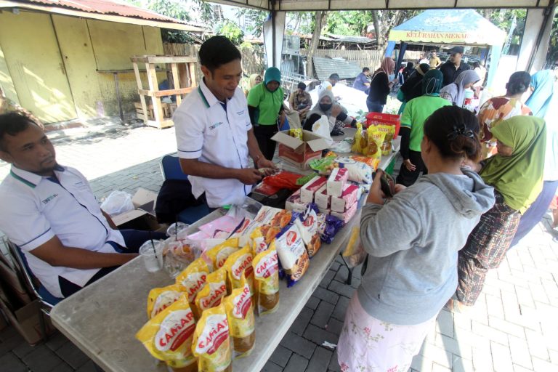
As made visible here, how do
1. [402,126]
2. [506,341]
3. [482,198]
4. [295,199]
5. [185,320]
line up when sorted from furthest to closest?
1. [402,126]
2. [506,341]
3. [295,199]
4. [482,198]
5. [185,320]

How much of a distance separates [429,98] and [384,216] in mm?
2603

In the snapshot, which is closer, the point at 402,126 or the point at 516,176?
the point at 516,176

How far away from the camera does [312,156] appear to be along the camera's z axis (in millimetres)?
2549

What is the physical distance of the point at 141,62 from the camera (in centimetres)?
734

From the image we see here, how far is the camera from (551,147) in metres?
2.43

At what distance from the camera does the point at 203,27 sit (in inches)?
350

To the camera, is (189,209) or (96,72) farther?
(96,72)

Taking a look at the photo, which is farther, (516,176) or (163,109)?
(163,109)

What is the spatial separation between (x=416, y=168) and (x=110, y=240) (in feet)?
10.9

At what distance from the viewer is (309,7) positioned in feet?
18.8

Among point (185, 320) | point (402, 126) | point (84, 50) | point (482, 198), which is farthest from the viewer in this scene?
point (84, 50)

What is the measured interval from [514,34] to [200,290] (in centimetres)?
1955

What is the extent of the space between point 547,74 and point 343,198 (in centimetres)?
384

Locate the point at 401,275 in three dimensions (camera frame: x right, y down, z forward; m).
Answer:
(0.55, 0.40, 1.28)

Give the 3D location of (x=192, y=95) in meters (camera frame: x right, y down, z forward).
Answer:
(-0.57, -0.60, 1.87)

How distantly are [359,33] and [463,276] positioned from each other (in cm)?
2976

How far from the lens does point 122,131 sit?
784cm

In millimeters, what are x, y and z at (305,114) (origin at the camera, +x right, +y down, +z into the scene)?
(512, -1381, 5477)

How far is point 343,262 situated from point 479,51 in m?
26.4

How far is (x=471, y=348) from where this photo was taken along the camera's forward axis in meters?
2.19

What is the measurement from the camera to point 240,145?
2111 mm

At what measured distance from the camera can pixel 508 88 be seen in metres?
3.43
